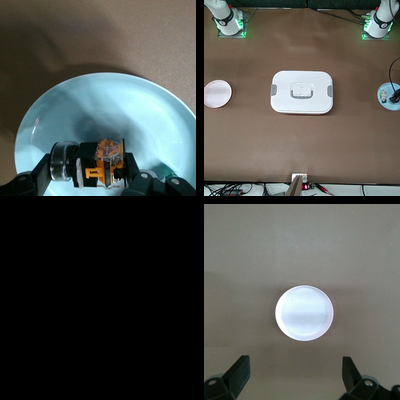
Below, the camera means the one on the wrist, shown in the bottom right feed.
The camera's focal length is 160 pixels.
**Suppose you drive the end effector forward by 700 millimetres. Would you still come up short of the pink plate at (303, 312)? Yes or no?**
No.

